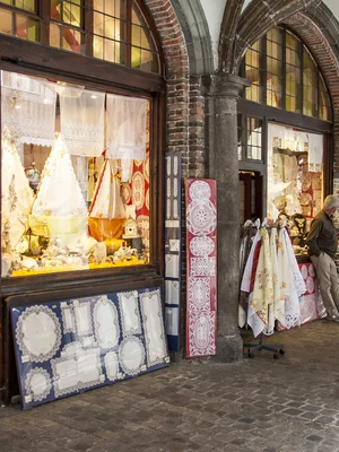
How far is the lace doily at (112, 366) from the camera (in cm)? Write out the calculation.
Edge pixels: (108, 351), (115, 380)
True size ≈ 30.0 cm
Size in the image = √((115 - 108)² + (380 - 351)²) = 30 px
Focal length ≈ 590 px
Depth = focal length · true size / size in the image = 590 · 30.0 / 30 = 590.0 cm
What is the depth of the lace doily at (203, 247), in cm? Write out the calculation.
Edge pixels: (189, 246), (215, 246)
True size ≈ 30.6 cm
Size in the image = 215 - 189 = 26 px
Depth = focal length · true size / size in the image = 590 · 30.6 / 26 = 694.4 cm
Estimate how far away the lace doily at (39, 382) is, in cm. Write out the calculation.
Edge pixels: (37, 367), (37, 402)
True size ≈ 32.2 cm
Size in the image = 402 - 367 = 35 px
Depth = focal length · true size / size in the image = 590 · 32.2 / 35 = 542.8 cm
